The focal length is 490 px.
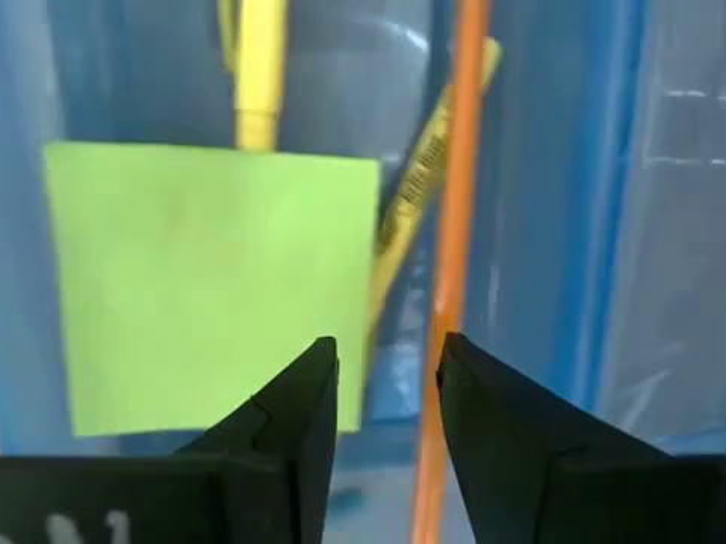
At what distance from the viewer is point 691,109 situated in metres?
0.149

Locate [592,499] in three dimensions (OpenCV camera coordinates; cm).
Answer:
(2.6, 2.5, 5.5)

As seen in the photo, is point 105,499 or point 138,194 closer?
point 105,499

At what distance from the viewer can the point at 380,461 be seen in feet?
0.554

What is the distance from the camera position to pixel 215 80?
128mm

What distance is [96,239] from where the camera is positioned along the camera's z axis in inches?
4.40

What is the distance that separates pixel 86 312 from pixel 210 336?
3.0 cm

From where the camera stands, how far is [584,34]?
0.138m

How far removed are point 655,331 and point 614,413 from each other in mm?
32

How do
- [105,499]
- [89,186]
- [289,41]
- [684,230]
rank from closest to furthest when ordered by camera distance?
[105,499] < [89,186] < [289,41] < [684,230]

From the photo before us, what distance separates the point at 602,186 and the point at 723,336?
0.075 metres

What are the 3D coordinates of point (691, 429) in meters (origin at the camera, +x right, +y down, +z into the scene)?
(0.120, 0.058, 0.182)

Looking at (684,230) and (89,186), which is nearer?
(89,186)

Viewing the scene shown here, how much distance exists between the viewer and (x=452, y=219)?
11.1cm

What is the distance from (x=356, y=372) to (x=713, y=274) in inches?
4.94

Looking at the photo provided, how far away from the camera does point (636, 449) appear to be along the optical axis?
0.062 meters

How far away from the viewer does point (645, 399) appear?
0.579 feet
